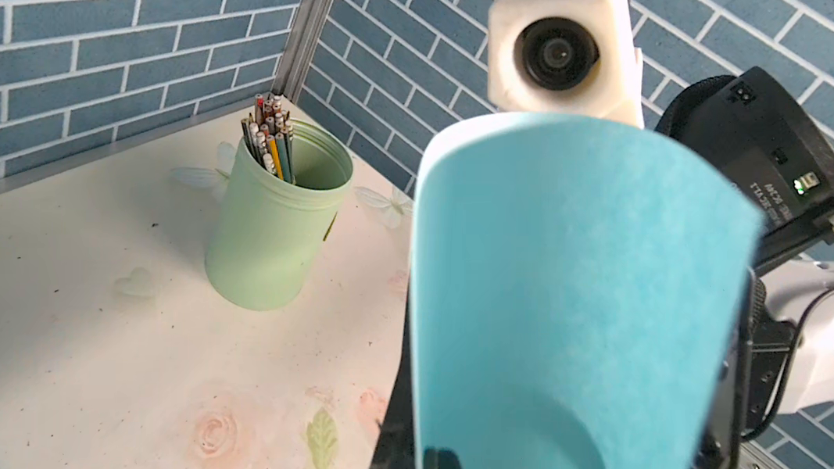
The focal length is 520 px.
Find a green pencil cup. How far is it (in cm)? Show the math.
Pixel: (277, 220)
Edges: (222, 200), (329, 230)
Span in pixels = sqrt((329 - 222)^2 + (230 - 200)^2) = 111 px
True span: about 10.0 cm
Depth = focal length * true span / span in pixels = 520 * 10.0 / 111 = 46.8 cm
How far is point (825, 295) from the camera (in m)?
0.263
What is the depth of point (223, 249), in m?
0.506
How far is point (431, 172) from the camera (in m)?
0.104
